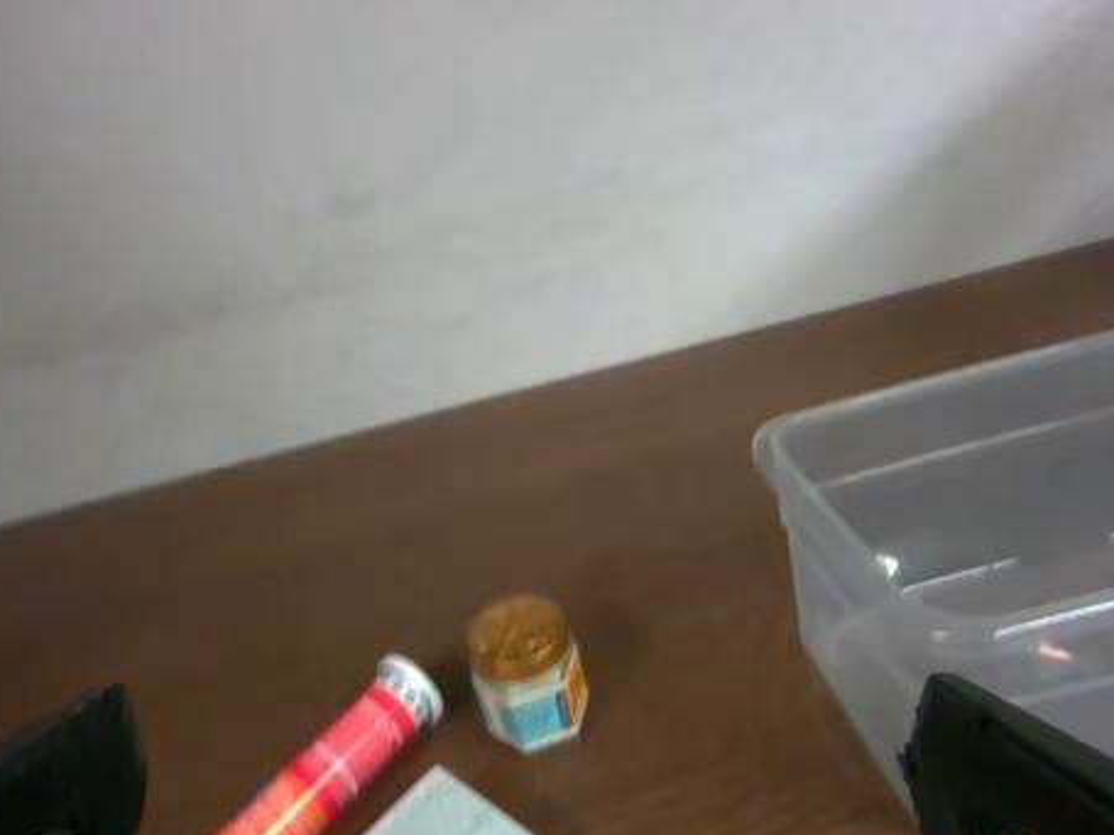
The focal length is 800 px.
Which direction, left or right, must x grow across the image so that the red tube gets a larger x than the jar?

left

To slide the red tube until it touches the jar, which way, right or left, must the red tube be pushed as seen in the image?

right

